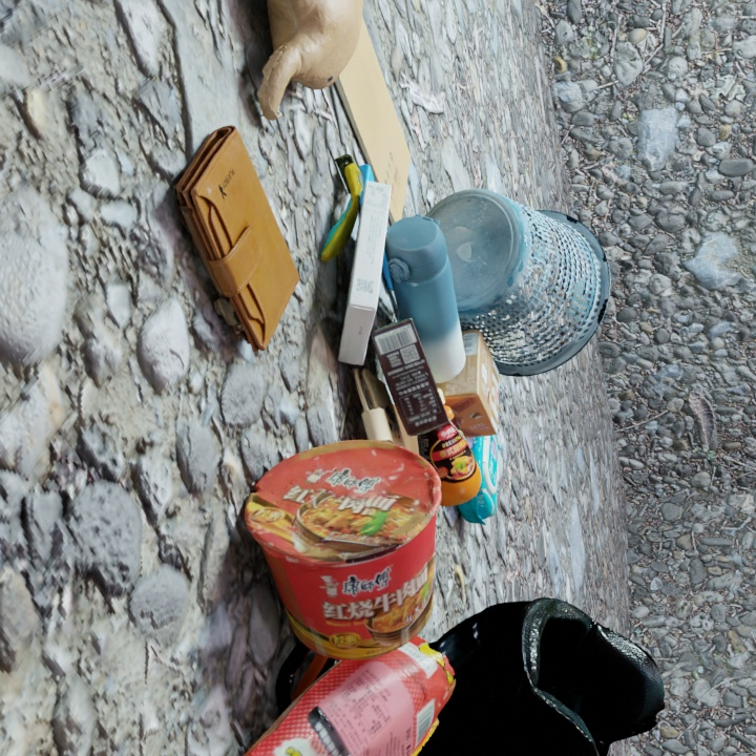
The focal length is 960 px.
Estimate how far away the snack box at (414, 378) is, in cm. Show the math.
Edges: (389, 324), (429, 433)
Real span across the line of sight ~ 11.2 cm
Span in the image = sqrt((429 - 389)**2 + (433 - 324)**2) = 116 px
Distance from the camera = focal length * real span / span in the image = 960 * 11.2 / 116 = 92.7 cm
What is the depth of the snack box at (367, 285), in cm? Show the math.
Edges: (381, 182), (354, 366)
Real span across the line of sight ~ 17.2 cm
Span in the image = sqrt((381 - 354)**2 + (366 - 182)**2) = 186 px
Distance from the camera = focal length * real span / span in the image = 960 * 17.2 / 186 = 88.8 cm
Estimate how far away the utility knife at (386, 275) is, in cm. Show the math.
Edges: (370, 164), (392, 301)
Real span across the line of sight ~ 15.0 cm
Span in the image = sqrt((392 - 370)**2 + (301 - 164)**2) = 139 px
Distance from the camera = focal length * real span / span in the image = 960 * 15.0 / 139 = 103.6 cm
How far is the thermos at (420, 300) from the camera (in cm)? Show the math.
Edges: (408, 217), (440, 383)
Real span across the line of sight ~ 17.8 cm
Span in the image = sqrt((440 - 408)**2 + (383 - 217)**2) = 169 px
Distance from the camera = focal length * real span / span in the image = 960 * 17.8 / 169 = 101.1 cm
